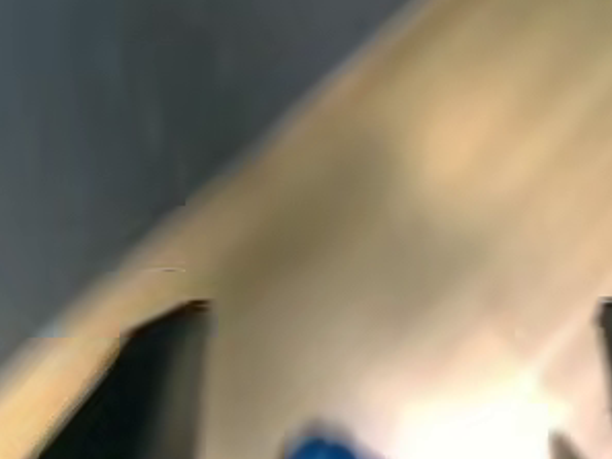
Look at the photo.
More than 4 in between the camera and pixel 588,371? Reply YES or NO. YES
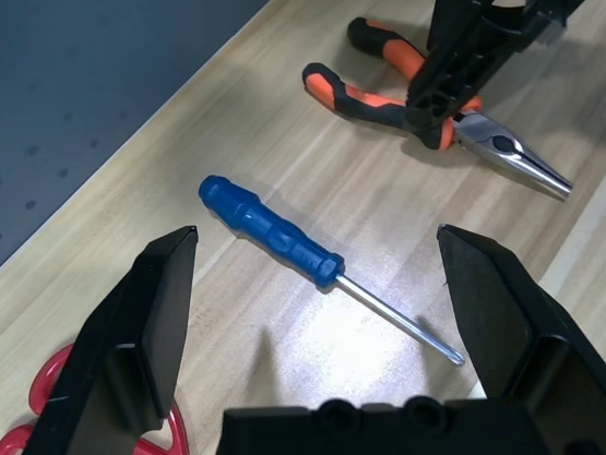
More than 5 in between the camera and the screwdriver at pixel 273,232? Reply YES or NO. YES
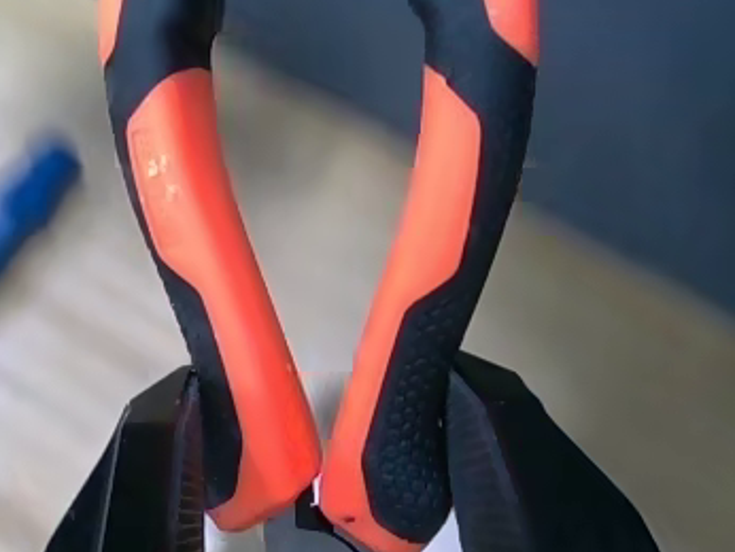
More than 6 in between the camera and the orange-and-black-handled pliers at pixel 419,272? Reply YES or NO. NO
